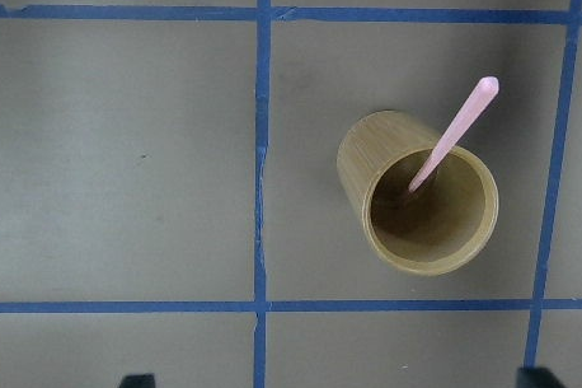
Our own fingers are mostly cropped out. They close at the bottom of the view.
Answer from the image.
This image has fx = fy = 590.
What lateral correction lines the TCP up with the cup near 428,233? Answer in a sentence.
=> In the left-right direction, the cup near 428,233 is displaced from the claw by 8.2 cm to the right.
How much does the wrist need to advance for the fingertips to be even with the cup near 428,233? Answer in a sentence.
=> In the pointing direction, the distance still to close between the jaws and the cup near 428,233 is 23.9 cm.
